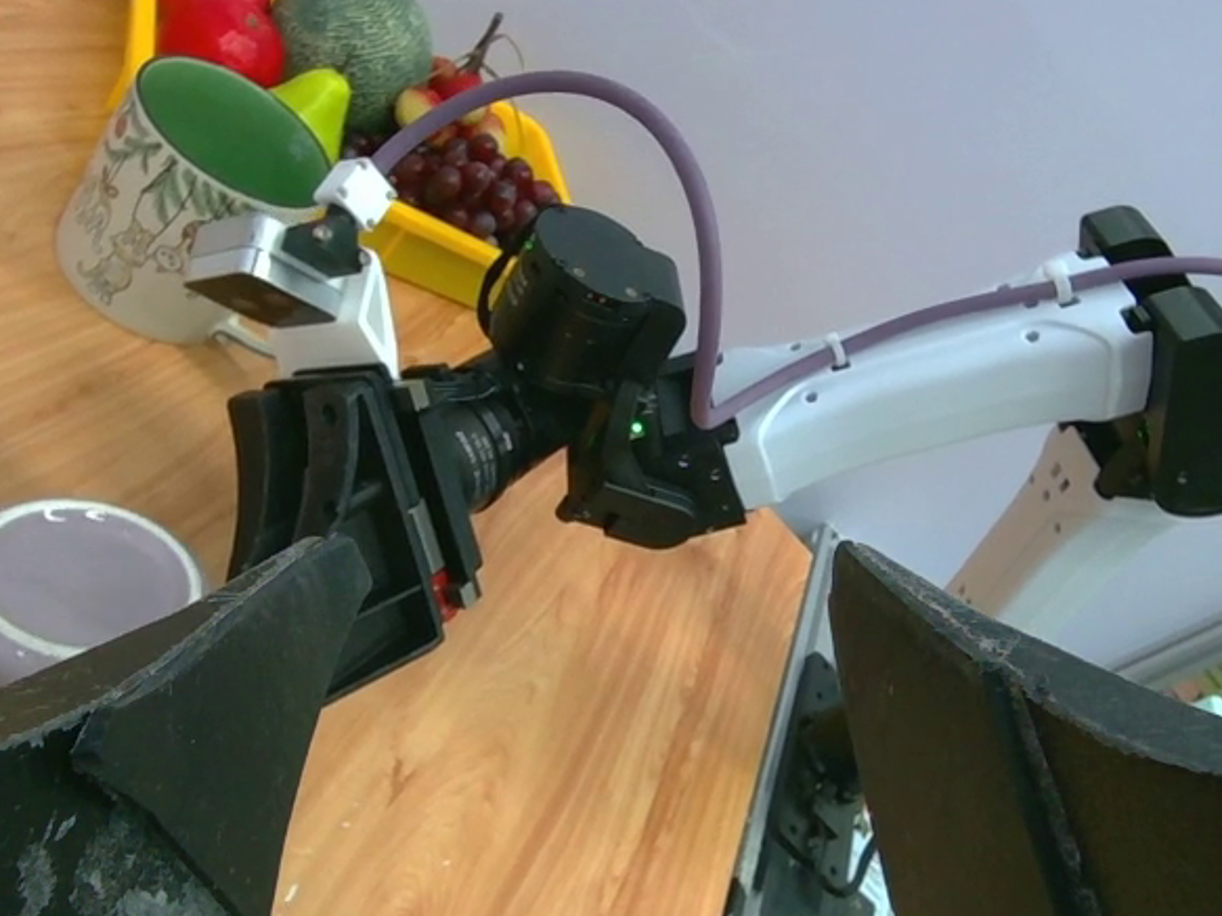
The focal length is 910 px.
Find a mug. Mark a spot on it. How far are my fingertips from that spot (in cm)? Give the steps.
Where the fingertips would meet: at (582, 557), depth ≈ 14.9 cm
Mug: at (206, 154), depth ≈ 44.0 cm
Forward = object depth - fingertip depth = 44.0 - 14.9 = 29.1 cm
Right of the fingertips ≈ -18.6 cm
Down from the fingertips ≈ -16.2 cm
Distance = sqrt(forward^2 + right^2 + down^2) = sqrt(29.1^2 + (-18.6)^2 + (-16.2)^2) = 38.1 cm
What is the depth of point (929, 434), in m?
0.403
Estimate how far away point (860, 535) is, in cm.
93.7
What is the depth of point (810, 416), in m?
0.397
